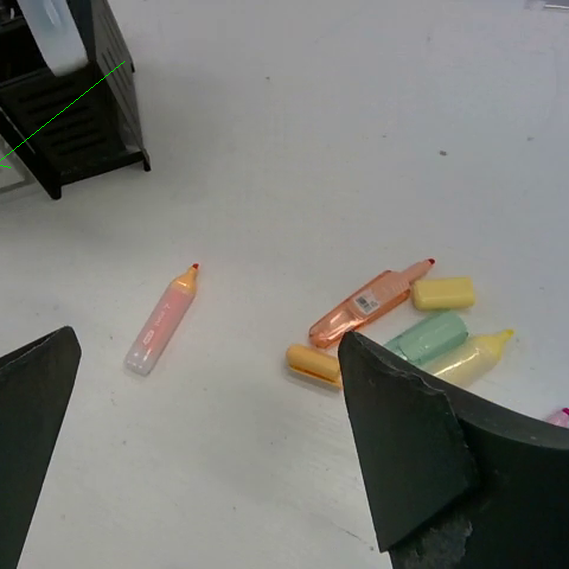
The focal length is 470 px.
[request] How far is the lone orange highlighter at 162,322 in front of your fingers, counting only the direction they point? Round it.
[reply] I'd say 14 centimetres.
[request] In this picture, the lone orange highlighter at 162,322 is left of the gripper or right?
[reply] Left, judging by the image.
